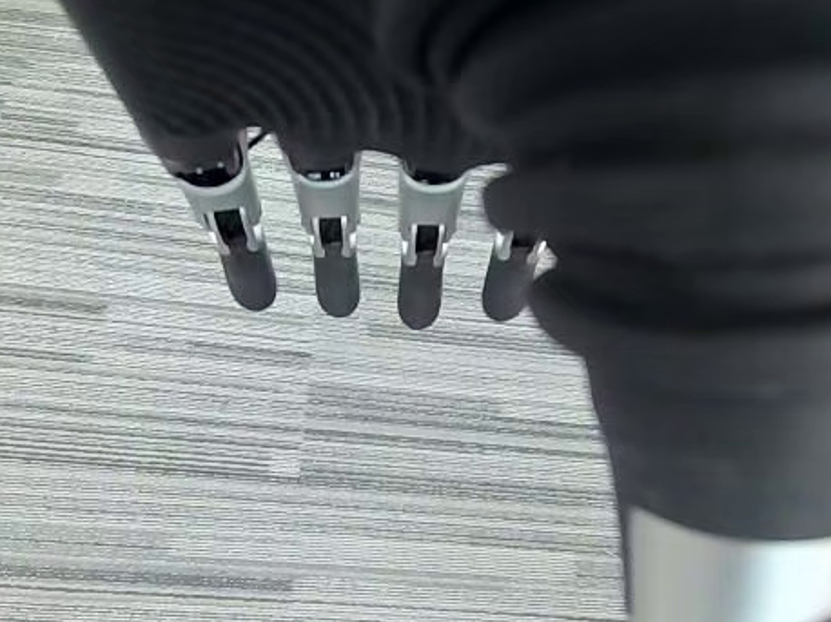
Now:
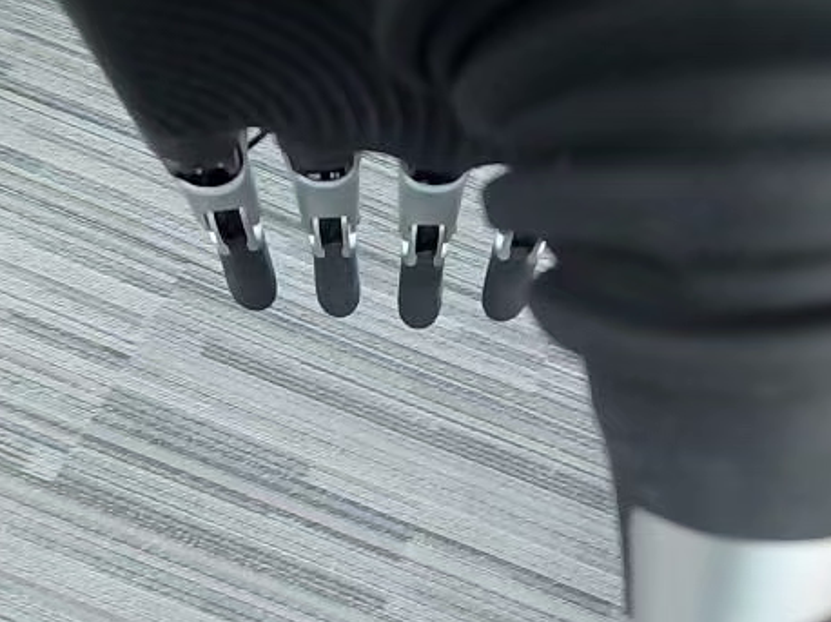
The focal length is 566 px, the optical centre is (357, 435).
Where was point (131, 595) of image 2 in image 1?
[407, 551]
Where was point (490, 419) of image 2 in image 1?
hidden
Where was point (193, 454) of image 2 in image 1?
[401, 418]
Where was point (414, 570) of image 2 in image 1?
hidden
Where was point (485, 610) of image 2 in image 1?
hidden
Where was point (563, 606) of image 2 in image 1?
hidden
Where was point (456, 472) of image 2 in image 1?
hidden
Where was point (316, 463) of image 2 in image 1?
[506, 395]
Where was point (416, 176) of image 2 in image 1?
on the gripper
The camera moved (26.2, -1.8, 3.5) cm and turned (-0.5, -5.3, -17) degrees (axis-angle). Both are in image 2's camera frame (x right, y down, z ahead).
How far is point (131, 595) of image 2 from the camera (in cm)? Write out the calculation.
In image 1: (407, 551)
Lens distortion: small
With the camera's turn undone = (407, 551) rotated by (0.5, 5.3, 17) degrees = (424, 564)
Parallax in x = 424 - 131 = 293 px
Pixels from centre = 424 - 357 = 67 px
Depth = (focal length * move right - pixels from centre * move ahead) / parallax = (566 * 26.2 - 67 * 3.5) / 293 = (14829.2 - 234.5) / 293 = 14594.7 / 293 = 49.8 cm
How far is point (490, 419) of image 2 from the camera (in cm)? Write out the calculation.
In image 1: hidden, so can't triangulate
Depth ~ 59.4 cm
